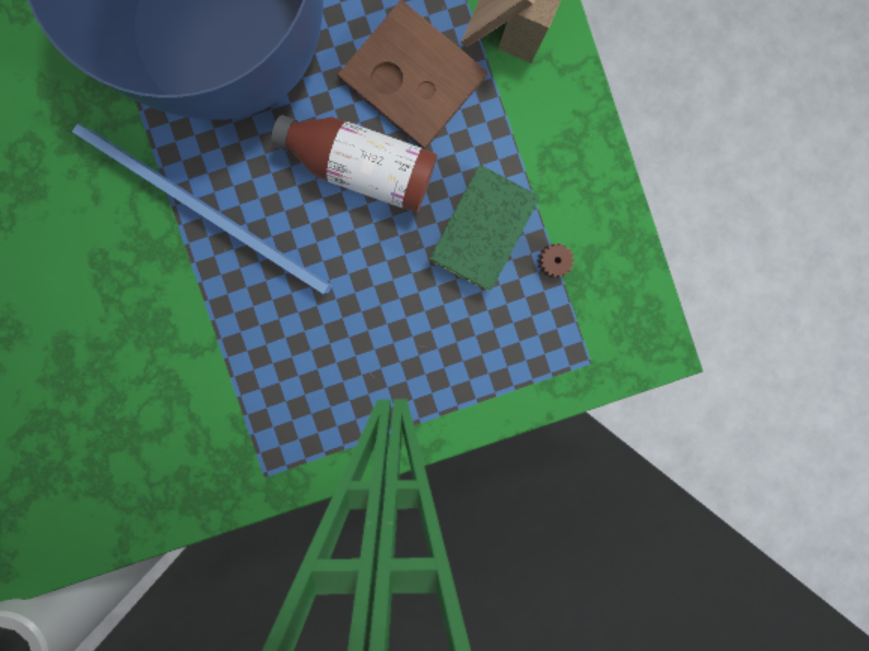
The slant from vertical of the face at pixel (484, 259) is 90 deg.
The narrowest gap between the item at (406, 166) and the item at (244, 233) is 8 centimetres.
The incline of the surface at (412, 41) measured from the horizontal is 0 deg.
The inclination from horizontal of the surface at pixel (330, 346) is 0 deg.
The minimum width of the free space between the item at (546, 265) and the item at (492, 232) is 3 centimetres.
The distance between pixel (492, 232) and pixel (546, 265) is 6 centimetres.
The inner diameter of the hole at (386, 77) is 3 centimetres.
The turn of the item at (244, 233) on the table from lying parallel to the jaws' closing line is 33 deg.
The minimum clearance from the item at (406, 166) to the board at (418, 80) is 1 centimetre.
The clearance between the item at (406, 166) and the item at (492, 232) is 3 centimetres.
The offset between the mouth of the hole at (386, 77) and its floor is 1 centimetre.
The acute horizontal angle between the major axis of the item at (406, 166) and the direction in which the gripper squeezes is 20 deg.
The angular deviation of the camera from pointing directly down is 5 deg.
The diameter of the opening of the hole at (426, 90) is 2 centimetres.
